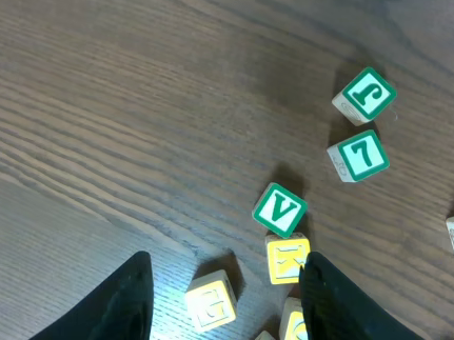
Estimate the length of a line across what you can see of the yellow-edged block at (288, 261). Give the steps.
Physical size ≈ 3.0 cm
Edges: (287, 239), (290, 283)
Size in pixels = √((290 − 287)² + (283 − 239)²) = 44 px
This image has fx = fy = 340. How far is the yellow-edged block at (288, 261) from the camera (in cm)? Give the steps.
Distance from the camera = focal length × physical size ÷ size in pixels = 340 × 3.0 ÷ 44 = 23.2 cm
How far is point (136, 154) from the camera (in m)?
0.288
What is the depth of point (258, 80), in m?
0.287
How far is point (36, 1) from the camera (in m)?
0.306
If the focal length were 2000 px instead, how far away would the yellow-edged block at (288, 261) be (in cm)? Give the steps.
Distance from the camera = focal length × physical size ÷ size in pixels = 2000 × 3.0 ÷ 44 = 136.4 cm
